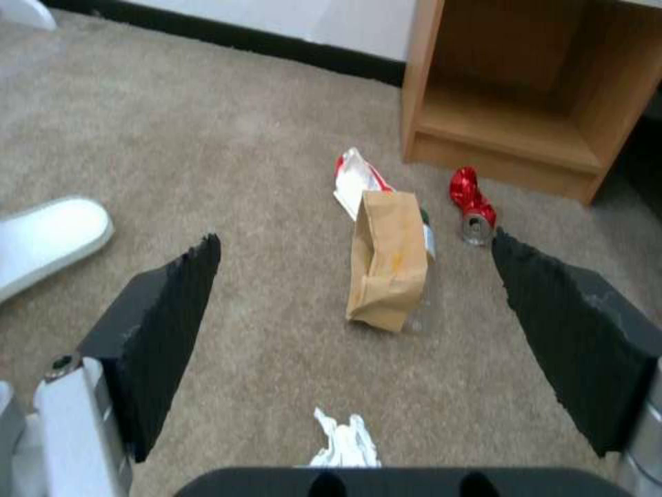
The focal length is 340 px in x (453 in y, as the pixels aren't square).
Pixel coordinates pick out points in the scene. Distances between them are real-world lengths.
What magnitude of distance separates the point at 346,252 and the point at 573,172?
1.602 feet

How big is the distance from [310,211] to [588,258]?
0.499 metres

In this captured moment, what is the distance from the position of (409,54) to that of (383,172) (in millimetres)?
316

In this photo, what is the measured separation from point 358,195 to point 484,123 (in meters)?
0.326

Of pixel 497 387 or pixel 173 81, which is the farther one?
pixel 173 81

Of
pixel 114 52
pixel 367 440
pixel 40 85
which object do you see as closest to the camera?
pixel 367 440

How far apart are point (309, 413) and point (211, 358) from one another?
0.128 m

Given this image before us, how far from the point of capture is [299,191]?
2.001ft

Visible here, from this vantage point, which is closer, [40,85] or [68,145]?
[68,145]

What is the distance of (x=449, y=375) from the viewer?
425 mm

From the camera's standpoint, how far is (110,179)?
1.851ft

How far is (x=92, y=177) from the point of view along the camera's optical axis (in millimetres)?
561

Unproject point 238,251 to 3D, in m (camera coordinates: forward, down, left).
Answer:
(0.505, 0.003, 0.141)

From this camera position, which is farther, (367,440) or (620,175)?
(620,175)

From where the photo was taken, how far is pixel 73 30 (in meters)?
0.883

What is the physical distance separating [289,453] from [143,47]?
0.888 m

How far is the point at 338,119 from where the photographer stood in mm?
781

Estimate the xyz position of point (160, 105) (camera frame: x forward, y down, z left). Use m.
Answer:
(0.721, -0.232, 0.371)

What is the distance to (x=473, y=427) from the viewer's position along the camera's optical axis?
1.276ft

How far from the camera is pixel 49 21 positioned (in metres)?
0.880

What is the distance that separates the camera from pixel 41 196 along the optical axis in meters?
0.521

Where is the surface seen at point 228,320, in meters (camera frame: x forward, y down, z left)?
(0.433, 0.070, 0.133)

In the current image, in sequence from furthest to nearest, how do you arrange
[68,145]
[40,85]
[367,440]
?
[40,85], [68,145], [367,440]
